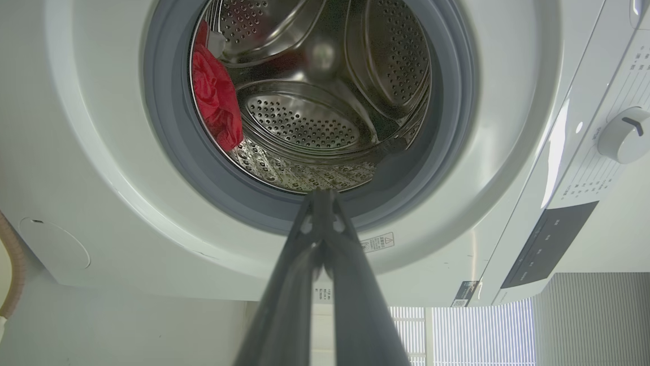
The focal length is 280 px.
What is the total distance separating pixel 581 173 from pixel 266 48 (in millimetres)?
588

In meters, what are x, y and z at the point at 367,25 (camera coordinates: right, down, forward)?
(0.085, -0.320, 0.562)

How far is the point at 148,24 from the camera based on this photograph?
25.4 centimetres

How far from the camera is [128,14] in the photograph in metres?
0.25

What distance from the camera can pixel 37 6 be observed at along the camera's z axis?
0.23 m

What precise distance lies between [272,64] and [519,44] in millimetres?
498

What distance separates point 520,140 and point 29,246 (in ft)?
2.26

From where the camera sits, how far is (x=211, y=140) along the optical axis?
1.310 ft

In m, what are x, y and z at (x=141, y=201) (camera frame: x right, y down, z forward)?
(-0.238, 0.024, 0.361)

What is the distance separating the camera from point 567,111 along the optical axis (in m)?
0.26

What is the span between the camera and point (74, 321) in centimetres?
52.9

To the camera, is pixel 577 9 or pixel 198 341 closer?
pixel 577 9

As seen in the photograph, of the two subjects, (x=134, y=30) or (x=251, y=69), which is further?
(x=251, y=69)

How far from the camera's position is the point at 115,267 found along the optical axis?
0.42 metres

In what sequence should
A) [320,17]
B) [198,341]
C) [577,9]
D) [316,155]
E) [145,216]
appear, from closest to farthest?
[577,9], [145,216], [320,17], [316,155], [198,341]

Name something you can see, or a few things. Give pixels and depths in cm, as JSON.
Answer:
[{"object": "white dial", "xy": [629, 135], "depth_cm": 26.0}]

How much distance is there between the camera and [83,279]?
0.45 m

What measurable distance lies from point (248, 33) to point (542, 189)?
1.976 ft
